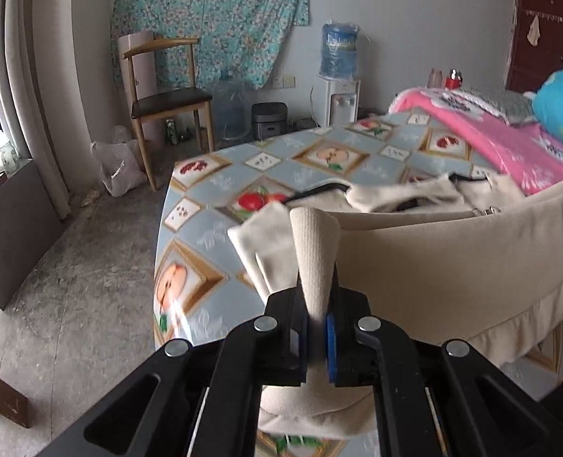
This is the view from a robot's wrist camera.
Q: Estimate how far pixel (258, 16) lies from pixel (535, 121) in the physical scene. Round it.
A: Approximately 68 inches.
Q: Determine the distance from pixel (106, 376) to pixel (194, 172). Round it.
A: Approximately 26 inches.
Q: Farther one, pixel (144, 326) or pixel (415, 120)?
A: Pixel (144, 326).
